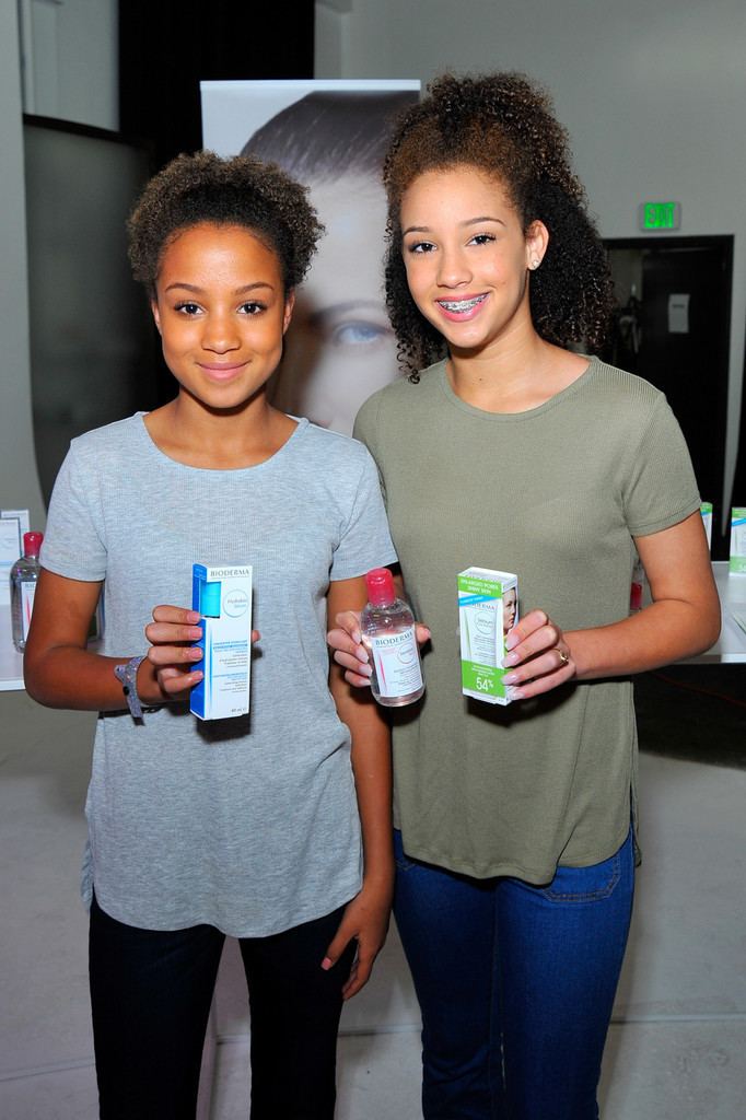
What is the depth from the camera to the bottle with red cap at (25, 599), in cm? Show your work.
Opposite edges: (36, 531), (17, 651)
Physical span across the line of sight ~ 25.6 cm
Apparent span = sqrt((36 - 17)**2 + (651 - 531)**2) = 121 px
Focal length ~ 1060 px
Depth = focal length * physical span / apparent span = 1060 * 25.6 / 121 = 224.3 cm
